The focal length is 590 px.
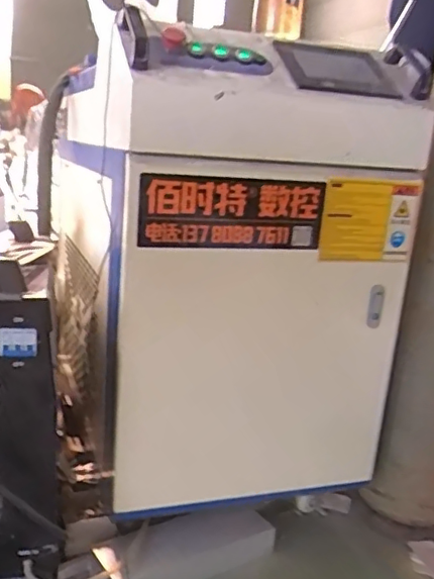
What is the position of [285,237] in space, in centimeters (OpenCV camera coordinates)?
(11.4, -8.7, 100.8)

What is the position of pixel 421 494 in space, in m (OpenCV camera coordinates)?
(0.430, 0.433, 1.257)

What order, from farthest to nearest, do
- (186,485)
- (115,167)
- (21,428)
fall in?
1. (186,485)
2. (115,167)
3. (21,428)

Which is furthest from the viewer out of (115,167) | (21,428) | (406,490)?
(406,490)

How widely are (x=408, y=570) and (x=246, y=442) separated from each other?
0.42m

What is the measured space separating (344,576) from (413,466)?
0.28 meters

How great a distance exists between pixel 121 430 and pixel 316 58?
0.73 metres

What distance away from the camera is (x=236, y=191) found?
96.5cm

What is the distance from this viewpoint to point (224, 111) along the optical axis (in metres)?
0.93

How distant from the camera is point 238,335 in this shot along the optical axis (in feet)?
3.66

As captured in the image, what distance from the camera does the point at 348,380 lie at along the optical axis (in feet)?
3.69

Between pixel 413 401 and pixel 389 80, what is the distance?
0.62 metres

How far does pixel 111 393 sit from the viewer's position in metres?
1.04

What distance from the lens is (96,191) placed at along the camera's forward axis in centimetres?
124.5

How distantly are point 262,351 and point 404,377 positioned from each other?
0.31 m

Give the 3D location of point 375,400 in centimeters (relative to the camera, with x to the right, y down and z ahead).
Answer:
(30.7, 21.6, 115.5)

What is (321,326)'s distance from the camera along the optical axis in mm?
1106

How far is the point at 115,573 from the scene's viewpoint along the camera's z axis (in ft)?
3.26

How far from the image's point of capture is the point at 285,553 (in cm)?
116.3

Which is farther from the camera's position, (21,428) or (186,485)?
(186,485)

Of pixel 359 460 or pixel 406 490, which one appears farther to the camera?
pixel 406 490

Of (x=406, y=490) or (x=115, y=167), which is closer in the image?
(x=115, y=167)

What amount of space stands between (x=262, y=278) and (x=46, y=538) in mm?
580
